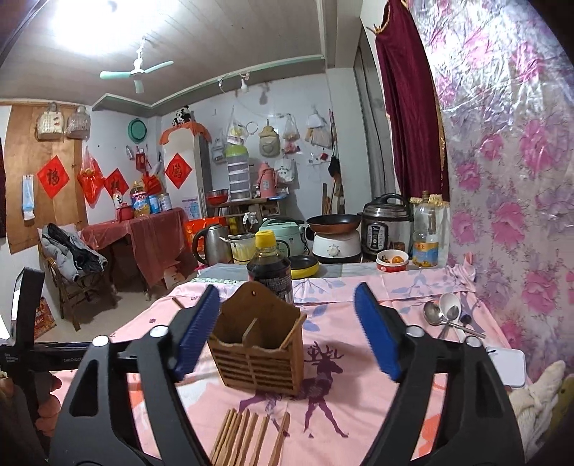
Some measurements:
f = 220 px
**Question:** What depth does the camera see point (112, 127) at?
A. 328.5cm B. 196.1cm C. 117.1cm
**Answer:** B.

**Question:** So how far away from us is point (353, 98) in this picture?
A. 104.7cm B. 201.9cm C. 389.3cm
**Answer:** B.

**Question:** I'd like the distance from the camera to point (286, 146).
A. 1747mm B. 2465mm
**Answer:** B.

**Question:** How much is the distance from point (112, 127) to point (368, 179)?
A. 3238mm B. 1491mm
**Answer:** A.

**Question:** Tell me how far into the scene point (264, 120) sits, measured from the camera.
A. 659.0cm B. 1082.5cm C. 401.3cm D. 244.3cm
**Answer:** D.

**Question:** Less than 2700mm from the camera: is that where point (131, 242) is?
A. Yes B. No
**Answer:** A.

